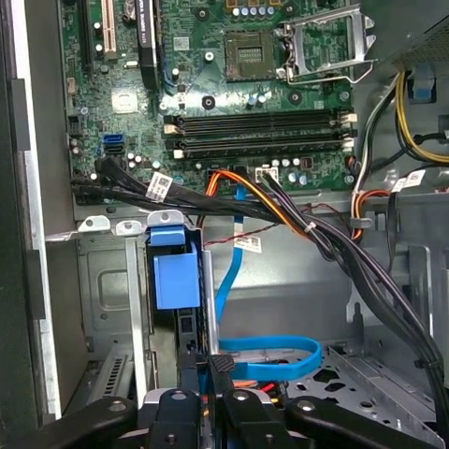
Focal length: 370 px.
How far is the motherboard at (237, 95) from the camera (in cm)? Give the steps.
Actual size ≈ 24.6 cm
Endpoints: (65, 95), (351, 95)
Apparent size = 351 - 65 = 286 px
Depth = focal length × actual size / apparent size = 370 × 24.6 / 286 = 31.8 cm
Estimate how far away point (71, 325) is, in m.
0.284
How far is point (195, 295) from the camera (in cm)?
18.0
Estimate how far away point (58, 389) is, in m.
0.172
